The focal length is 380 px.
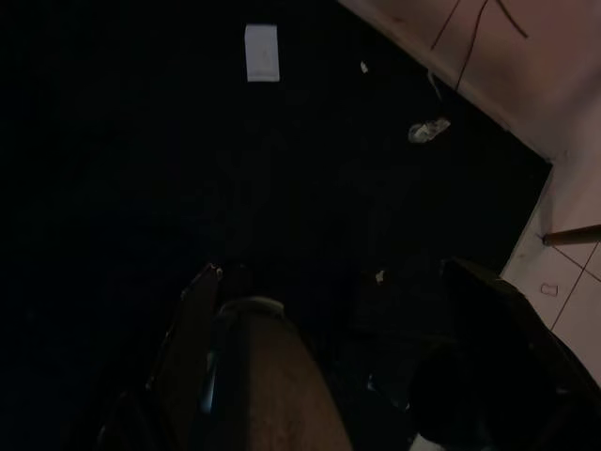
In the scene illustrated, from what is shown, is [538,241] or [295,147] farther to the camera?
[538,241]

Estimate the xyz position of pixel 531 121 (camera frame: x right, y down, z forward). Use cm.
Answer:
(49.2, -21.9, 81.8)

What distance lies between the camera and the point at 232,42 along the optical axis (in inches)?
25.11

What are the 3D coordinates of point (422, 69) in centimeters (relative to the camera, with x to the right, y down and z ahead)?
(22.9, -29.9, 73.7)

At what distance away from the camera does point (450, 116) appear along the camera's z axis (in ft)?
2.504

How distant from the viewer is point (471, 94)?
30.26 inches

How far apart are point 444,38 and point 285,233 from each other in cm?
49.3

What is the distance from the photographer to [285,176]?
667 mm

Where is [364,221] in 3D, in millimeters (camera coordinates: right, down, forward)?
(113, -4, 712)

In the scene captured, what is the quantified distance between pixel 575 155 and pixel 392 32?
0.510 m

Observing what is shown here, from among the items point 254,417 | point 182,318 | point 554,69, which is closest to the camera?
point 182,318

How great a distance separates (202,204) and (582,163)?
33.01 inches

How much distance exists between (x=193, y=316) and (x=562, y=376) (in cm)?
7.4

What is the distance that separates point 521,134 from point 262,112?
56.1 centimetres

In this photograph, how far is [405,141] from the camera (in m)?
0.733

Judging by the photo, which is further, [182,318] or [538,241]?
[538,241]

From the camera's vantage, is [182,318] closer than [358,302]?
Yes

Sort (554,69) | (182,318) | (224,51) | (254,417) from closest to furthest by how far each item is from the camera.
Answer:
(182,318), (254,417), (224,51), (554,69)

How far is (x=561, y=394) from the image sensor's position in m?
0.064

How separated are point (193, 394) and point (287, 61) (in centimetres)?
66.3

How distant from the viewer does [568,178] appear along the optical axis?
33.47 inches

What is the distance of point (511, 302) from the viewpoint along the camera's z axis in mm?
79

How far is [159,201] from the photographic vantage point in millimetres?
613
